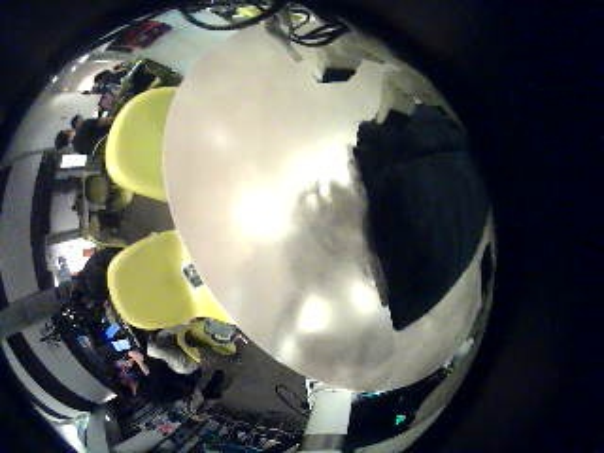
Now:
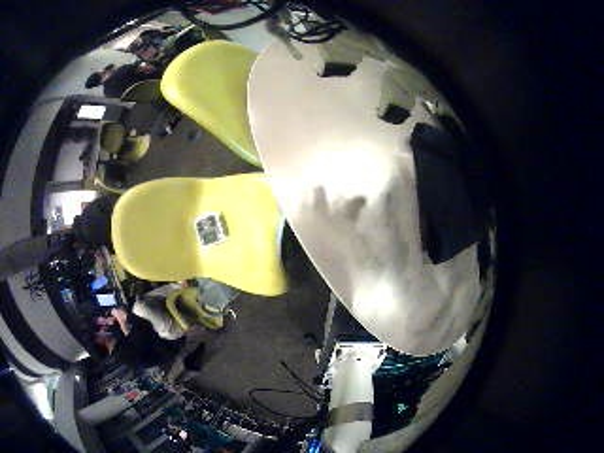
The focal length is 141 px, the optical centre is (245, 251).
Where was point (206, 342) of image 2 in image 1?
[223, 370]
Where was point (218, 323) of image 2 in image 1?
[231, 350]
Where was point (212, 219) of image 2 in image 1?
[193, 267]
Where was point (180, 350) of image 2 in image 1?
[197, 381]
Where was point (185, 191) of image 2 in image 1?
[168, 242]
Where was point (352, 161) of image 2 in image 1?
[254, 238]
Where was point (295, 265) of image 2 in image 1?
hidden
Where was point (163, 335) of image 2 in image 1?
[178, 370]
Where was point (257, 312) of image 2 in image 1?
hidden
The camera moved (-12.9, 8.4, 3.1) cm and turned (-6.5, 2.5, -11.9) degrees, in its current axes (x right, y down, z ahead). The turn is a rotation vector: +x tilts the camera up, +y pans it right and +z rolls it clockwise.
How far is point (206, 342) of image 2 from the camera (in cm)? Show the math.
In image 1: (223, 370)
Lens distortion: too large to triangulate
Estimated depth ≈ 125.6 cm
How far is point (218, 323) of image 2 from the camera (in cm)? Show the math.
In image 1: (231, 350)
Lens distortion: too large to triangulate
Estimated depth ≈ 138.4 cm
